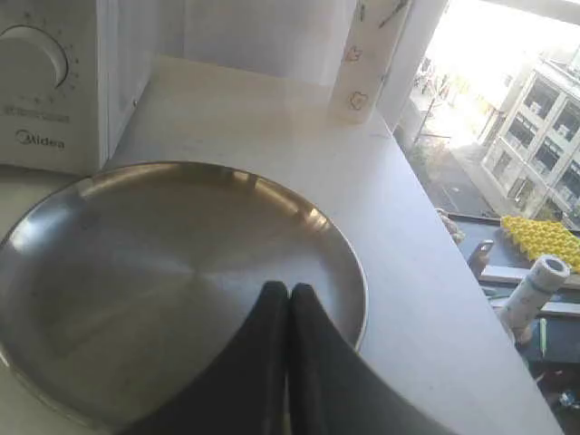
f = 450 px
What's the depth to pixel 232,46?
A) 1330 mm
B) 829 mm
B
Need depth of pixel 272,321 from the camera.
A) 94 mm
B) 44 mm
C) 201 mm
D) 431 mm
A
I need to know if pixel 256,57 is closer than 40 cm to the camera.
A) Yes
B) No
B
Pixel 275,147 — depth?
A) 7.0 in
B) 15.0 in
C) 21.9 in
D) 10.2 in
C
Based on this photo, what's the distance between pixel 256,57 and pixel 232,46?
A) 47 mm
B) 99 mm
A
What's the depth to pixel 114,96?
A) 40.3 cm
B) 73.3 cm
A
